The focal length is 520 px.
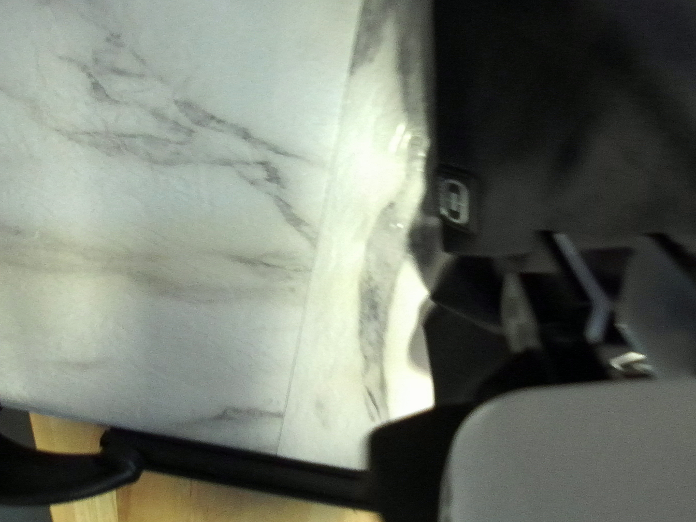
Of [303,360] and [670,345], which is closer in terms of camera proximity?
[670,345]

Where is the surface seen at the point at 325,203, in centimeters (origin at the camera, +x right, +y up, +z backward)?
(-0.9, 2.4, -21.8)

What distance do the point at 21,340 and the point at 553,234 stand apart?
26.6 cm

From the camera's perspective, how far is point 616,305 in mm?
150

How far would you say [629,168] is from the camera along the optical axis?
0.172 meters

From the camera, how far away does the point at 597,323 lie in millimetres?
113

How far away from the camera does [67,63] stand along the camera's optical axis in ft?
0.647

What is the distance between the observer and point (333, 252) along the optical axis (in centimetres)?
23.1

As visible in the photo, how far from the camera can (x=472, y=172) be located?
0.182 m

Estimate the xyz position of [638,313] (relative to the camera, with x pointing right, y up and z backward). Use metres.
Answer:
(0.079, -0.014, -0.137)

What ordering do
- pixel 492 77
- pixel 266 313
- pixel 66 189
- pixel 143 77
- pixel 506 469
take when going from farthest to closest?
pixel 266 313 > pixel 66 189 > pixel 143 77 > pixel 492 77 > pixel 506 469

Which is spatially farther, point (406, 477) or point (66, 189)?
point (66, 189)

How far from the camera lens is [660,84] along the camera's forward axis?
15.8 cm

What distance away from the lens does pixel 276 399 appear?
0.289m

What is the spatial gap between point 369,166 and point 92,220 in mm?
123

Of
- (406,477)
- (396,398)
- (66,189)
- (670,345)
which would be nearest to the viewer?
(406,477)

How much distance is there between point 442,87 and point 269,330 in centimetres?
14.4

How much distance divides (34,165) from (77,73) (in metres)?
0.047

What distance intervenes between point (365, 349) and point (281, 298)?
5.0cm

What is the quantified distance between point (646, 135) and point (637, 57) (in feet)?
0.082

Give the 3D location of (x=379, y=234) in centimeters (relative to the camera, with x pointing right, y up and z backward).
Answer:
(1.4, 1.1, -22.4)

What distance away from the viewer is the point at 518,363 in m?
0.109

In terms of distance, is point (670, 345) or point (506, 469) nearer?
point (506, 469)
